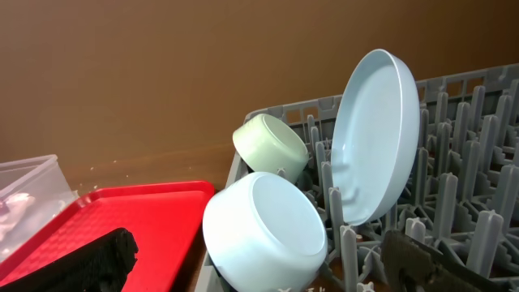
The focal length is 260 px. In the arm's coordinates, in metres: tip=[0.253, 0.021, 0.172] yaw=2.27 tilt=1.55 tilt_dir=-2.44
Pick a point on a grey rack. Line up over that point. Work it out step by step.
Grey rack: pixel (458, 218)
Where the gripper would land: below the image
Offset right in the image ≈ 0.190 m
Offset up in the image ≈ 0.153 m
Image right, in the arm's axes = (cos(yaw), sin(yaw)) = (cos(2.27), sin(2.27)) = (-0.644, 0.765)
Image up, in the arm's axes = (-sin(yaw), cos(yaw)) = (-0.765, -0.644)
Move = offset right × image right + offset up × image up = 0.190 × (-0.644, 0.765) + 0.153 × (-0.765, -0.644) = (-0.239, 0.047) m
Goal = tip + move = (0.253, 0.021) + (-0.239, 0.047) = (0.014, 0.068) m
Length of the move = √((-0.239)² + 0.047²) = 0.244 m
Lined up before the move (within 0.02 m)? 0.244 ≥ 0.02, so no
